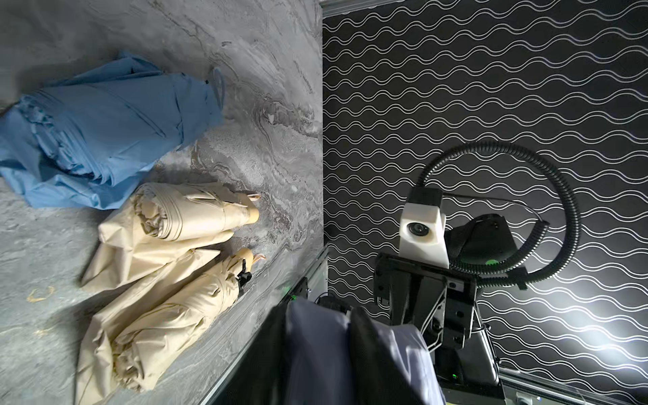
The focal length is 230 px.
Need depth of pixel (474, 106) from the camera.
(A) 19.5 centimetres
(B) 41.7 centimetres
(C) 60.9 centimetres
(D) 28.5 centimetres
C
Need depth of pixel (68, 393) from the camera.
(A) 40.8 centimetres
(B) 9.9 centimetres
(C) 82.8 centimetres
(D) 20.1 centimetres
D
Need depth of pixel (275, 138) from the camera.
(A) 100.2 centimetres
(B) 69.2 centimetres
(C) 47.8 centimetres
C
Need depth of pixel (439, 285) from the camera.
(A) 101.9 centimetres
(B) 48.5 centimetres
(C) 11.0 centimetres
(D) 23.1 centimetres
D
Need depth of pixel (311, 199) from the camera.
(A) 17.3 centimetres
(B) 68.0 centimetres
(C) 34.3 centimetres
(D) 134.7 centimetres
B
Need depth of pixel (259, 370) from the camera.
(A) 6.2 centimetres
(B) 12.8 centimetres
A
